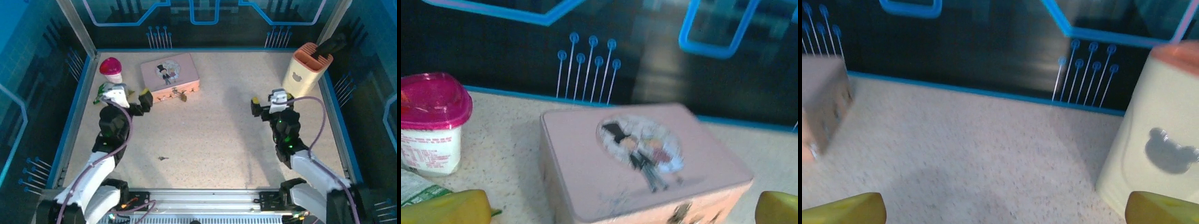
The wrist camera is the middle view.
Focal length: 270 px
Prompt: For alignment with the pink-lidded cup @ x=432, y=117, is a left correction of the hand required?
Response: yep

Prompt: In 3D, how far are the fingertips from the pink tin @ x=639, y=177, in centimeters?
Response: 21.4 centimeters

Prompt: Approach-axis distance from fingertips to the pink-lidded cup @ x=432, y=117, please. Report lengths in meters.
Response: 0.174 meters

